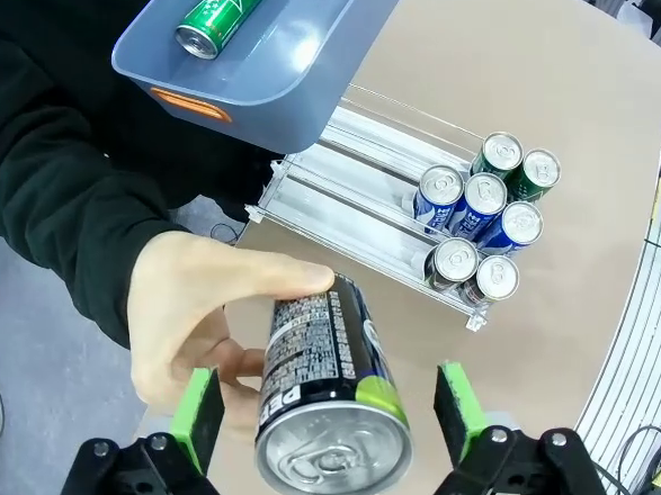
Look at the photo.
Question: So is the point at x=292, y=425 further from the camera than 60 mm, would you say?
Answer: yes

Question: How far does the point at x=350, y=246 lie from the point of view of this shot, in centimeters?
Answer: About 59.1 cm.

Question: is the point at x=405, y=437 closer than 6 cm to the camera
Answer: no

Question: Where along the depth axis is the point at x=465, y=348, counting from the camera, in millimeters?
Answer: I'd estimate 543 mm.

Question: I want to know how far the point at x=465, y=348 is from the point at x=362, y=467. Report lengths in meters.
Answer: I'd say 0.472 m.

